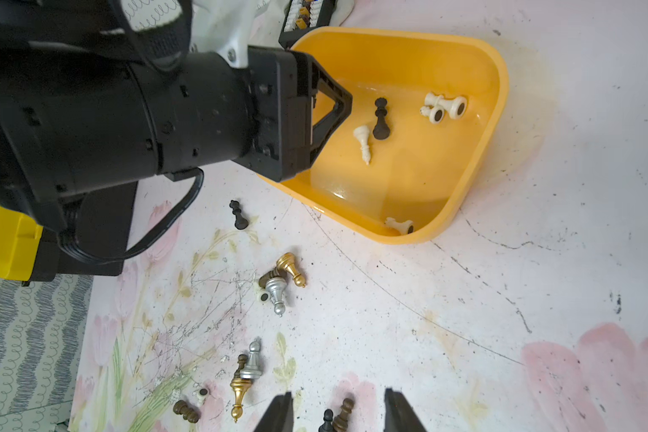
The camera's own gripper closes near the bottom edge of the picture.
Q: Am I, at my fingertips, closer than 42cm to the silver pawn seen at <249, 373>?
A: Yes.
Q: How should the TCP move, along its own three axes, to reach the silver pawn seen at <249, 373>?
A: 10.0cm left, 18.4cm down, 17.2cm forward.
